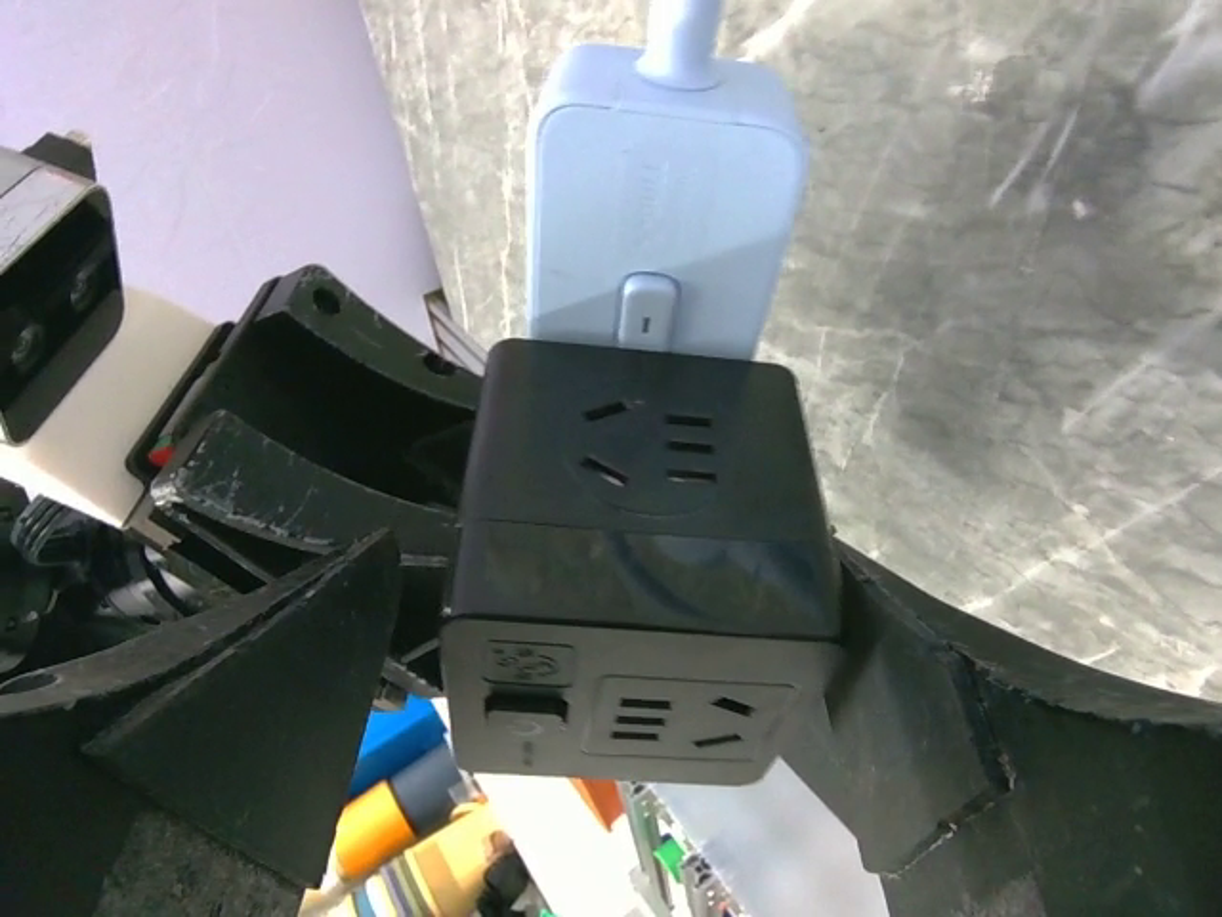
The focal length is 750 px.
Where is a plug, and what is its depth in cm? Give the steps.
Position in the image: (663, 148)
Opposite edges: (527, 160), (803, 187)
Size in pixels = sqrt((803 - 527)^2 + (187 - 160)^2) = 277 px
Physical size ≈ 4.4 cm
Depth = focal length * physical size / size in pixels = 750 * 4.4 / 277 = 11.9 cm
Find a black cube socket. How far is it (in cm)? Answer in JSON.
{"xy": [642, 621], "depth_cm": 10.4}
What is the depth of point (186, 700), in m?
0.079
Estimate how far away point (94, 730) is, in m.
0.066
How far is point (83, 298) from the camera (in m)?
0.154
